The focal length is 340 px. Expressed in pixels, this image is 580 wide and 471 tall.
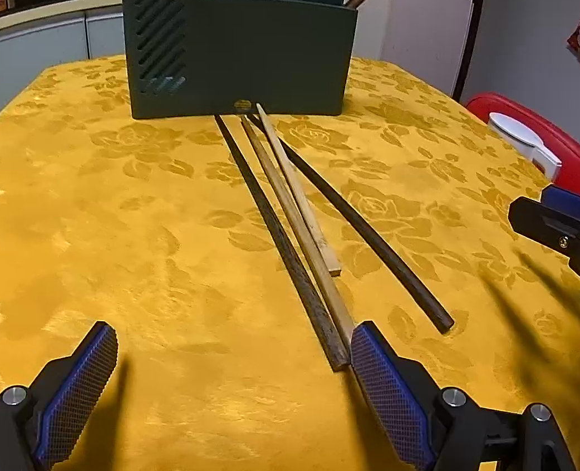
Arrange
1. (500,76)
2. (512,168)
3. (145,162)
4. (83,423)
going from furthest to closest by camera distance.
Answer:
(500,76), (512,168), (145,162), (83,423)

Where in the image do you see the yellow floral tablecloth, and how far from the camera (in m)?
(65,214), 0.177 m

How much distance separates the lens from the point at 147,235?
0.574 feet

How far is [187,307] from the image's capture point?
14.6 cm

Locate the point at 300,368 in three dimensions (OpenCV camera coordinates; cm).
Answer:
(0.6, 5.4, 13.4)

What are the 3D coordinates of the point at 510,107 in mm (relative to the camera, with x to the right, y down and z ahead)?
(559, -307, 680)

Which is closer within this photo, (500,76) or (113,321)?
(113,321)

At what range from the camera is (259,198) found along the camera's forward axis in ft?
0.700

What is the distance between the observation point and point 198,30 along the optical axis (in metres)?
0.243

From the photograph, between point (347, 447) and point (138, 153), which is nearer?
point (347, 447)

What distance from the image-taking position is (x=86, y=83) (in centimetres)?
35.6

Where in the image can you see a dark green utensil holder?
(241,58)

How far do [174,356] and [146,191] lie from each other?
0.386 ft

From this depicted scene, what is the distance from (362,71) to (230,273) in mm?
480

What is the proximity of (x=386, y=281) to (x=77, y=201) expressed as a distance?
0.626ft

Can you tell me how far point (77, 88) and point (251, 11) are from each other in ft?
0.837

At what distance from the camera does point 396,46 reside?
2.590 feet

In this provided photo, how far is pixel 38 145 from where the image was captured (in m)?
0.234

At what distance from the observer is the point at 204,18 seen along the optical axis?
23.6cm
